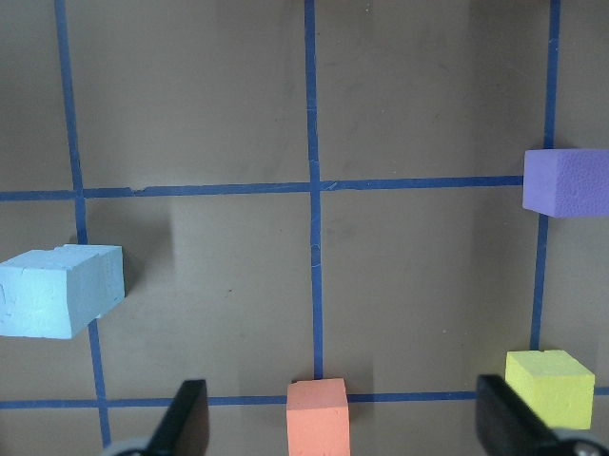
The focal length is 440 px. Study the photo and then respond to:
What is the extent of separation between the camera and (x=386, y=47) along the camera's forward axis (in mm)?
431

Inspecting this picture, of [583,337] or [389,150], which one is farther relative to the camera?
[583,337]

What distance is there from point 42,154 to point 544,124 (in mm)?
511

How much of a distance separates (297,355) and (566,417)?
0.900 feet

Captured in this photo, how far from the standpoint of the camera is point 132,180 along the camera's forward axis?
45.7 centimetres

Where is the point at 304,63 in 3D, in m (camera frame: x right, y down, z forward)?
(-0.002, -0.162, 0.435)

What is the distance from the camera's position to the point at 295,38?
1.414 ft

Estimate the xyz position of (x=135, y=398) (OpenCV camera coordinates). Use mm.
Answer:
(-192, 192, 498)

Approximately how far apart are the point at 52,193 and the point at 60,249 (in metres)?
0.063

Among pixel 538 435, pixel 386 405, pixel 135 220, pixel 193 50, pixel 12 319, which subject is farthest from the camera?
pixel 386 405

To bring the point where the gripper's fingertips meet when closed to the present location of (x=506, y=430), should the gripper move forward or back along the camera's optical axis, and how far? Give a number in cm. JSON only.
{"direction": "back", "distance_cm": 3.7}

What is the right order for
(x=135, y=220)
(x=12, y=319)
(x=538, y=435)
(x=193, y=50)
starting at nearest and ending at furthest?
1. (x=538, y=435)
2. (x=12, y=319)
3. (x=193, y=50)
4. (x=135, y=220)

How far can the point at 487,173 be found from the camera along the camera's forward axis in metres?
0.451

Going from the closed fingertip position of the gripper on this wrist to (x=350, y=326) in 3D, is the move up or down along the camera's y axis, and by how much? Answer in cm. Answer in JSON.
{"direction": "down", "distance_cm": 4.9}

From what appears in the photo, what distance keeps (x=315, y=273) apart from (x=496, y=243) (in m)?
0.192

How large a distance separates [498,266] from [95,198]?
42.8 cm

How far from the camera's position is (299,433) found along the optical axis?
43.9 centimetres

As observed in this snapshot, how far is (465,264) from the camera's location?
0.468 m

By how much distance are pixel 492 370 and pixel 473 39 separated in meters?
0.349

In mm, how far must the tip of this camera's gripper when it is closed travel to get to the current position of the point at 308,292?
315

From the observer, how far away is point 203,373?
1.614ft

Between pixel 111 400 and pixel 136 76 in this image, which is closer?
pixel 136 76

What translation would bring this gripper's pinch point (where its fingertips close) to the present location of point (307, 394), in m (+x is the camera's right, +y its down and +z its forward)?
(-0.010, 0.116, 0.301)

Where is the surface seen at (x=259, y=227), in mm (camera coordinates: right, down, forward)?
(-49, -1, 463)

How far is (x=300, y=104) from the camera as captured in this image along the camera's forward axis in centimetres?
44.2

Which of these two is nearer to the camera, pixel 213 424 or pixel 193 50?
pixel 193 50

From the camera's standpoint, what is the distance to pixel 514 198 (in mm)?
455
